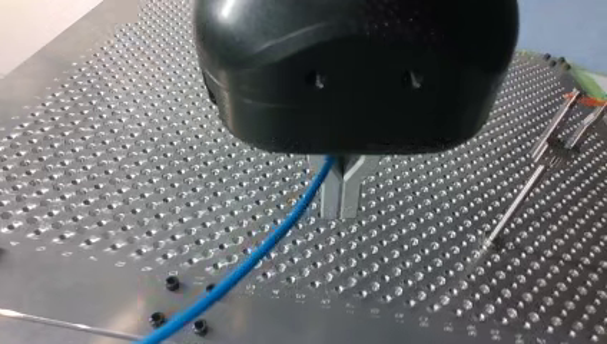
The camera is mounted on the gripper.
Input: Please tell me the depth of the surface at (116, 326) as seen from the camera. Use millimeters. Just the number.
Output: 296
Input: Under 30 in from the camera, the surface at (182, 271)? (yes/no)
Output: yes
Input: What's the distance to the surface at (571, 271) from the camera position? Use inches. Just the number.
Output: 16.7
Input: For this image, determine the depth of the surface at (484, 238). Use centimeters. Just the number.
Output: 43.1
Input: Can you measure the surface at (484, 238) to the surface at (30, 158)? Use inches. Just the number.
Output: 17.1
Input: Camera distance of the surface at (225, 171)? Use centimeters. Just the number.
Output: 43.3
